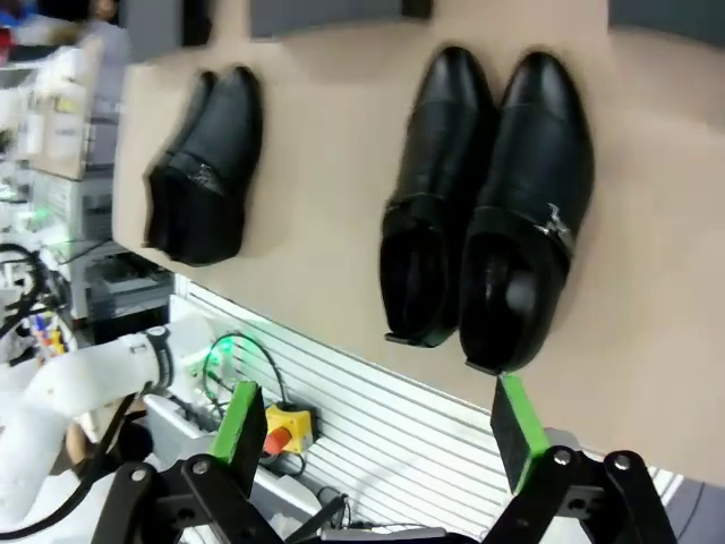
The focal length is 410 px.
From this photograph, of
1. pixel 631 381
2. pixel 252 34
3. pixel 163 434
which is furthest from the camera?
pixel 163 434

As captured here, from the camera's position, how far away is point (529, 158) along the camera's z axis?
0.276m

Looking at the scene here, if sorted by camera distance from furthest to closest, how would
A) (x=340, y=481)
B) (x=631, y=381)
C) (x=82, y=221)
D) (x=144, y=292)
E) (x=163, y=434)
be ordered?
1. (x=144, y=292)
2. (x=82, y=221)
3. (x=163, y=434)
4. (x=340, y=481)
5. (x=631, y=381)

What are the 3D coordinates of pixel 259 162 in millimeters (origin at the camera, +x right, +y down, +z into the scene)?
(-136, -154, 512)

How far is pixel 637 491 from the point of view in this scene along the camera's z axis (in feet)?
0.246

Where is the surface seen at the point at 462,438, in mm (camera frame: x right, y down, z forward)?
(145, 230, 558)

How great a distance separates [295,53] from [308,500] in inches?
29.80

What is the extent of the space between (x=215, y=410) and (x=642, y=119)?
87.5 cm

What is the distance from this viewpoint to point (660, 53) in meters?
0.246

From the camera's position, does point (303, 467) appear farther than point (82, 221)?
No

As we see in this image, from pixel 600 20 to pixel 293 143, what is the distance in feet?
1.203

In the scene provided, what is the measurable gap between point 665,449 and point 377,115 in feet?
1.466

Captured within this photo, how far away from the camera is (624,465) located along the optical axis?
3.34 inches

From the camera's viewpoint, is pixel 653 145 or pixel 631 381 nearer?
pixel 653 145

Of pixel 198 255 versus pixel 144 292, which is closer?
pixel 198 255

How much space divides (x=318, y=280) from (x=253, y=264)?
0.116 m

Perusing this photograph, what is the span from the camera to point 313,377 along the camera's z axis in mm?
699

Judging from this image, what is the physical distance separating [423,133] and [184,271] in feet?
1.579

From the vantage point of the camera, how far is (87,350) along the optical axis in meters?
0.614

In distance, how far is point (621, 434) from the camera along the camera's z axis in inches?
12.40

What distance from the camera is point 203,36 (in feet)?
1.730

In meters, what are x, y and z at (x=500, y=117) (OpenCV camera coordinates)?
(0.110, -0.132, 0.302)

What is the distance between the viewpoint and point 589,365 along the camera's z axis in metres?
0.328
